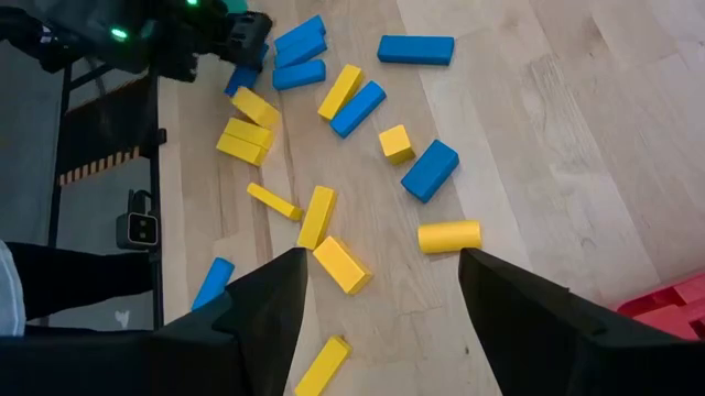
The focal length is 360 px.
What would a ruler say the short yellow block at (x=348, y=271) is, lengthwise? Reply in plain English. 6.3 cm or so.
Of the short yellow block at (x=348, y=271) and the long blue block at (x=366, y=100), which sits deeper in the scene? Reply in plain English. That would be the long blue block.
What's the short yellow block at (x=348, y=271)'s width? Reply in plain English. About 3.1 cm.
